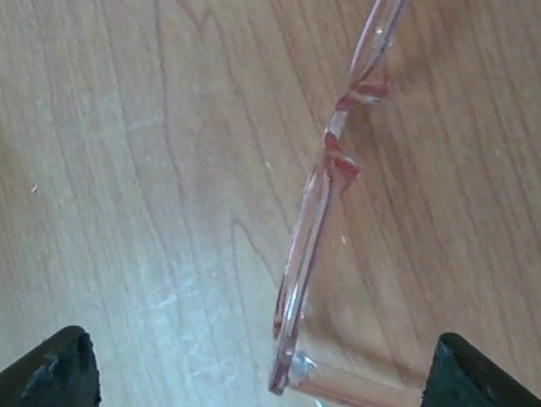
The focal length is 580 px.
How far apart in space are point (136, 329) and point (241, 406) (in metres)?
0.04

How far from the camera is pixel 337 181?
0.18 m

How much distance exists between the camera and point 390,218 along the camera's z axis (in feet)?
0.59

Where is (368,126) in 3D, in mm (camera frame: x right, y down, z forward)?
(30, -24, 179)

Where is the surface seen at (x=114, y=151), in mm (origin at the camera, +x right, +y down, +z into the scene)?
(-53, -18, 196)

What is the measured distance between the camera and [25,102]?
0.20 meters

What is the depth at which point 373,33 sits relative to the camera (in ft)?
0.58

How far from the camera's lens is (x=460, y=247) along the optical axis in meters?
0.18

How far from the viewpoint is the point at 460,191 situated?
176mm

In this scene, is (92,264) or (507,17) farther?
(92,264)

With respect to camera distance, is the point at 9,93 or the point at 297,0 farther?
the point at 9,93

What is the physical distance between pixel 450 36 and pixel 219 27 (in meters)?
0.07

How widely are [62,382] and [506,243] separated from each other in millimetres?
138

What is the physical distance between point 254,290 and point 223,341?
2.0 centimetres

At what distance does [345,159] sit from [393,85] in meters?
0.03

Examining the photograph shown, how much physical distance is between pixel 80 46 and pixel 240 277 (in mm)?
96

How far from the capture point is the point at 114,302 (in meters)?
0.20

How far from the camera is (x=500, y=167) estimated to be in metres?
0.17

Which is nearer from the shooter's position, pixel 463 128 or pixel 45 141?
pixel 463 128

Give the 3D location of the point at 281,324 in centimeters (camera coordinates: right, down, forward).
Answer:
(0.3, 3.9, 19.1)

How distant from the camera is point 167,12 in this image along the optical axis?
0.616ft
